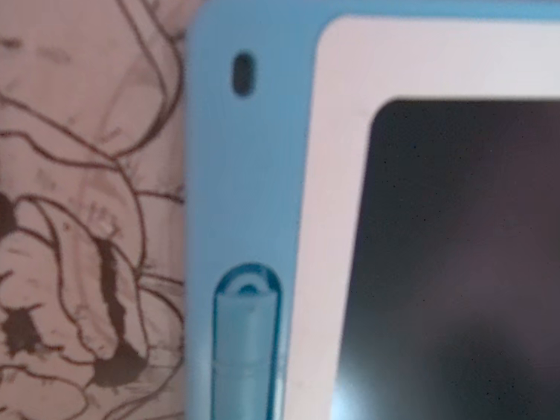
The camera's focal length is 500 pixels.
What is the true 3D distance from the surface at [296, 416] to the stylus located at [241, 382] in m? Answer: 0.012
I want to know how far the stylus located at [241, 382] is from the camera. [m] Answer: 0.073
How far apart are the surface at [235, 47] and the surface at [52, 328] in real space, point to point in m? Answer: 0.042
